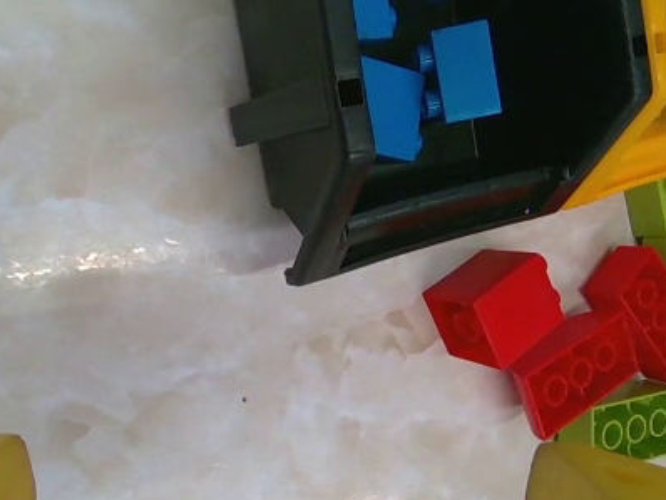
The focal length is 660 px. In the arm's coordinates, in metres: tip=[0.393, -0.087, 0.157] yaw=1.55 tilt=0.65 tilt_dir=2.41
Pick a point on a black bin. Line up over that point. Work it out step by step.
Black bin: at (312, 111)
Spot straight below the gripper: (92, 343)
Gap right in the picture ≈ 0.046 m
Gap up in the picture ≈ 0.069 m
Picture right, in the arm's axes = (cos(yaw), sin(yaw)) = (cos(1.55), sin(1.55)) = (0.021, 1.000)
Picture up, in the arm's axes = (-sin(yaw), cos(yaw)) = (-1.000, 0.021)
Move = gap right × picture right + gap up × picture up = 0.046 × (0.021, 1.000) + 0.069 × (-1.000, 0.021) = (-0.068, 0.047) m
Target = tip + move = (0.393, -0.087) + (-0.068, 0.047) = (0.325, -0.040) m
Length of the move = √((-0.068)² + 0.047²) = 0.083 m
Lined up to begin with (within 0.02 m)? 0.083 ≥ 0.02, so no
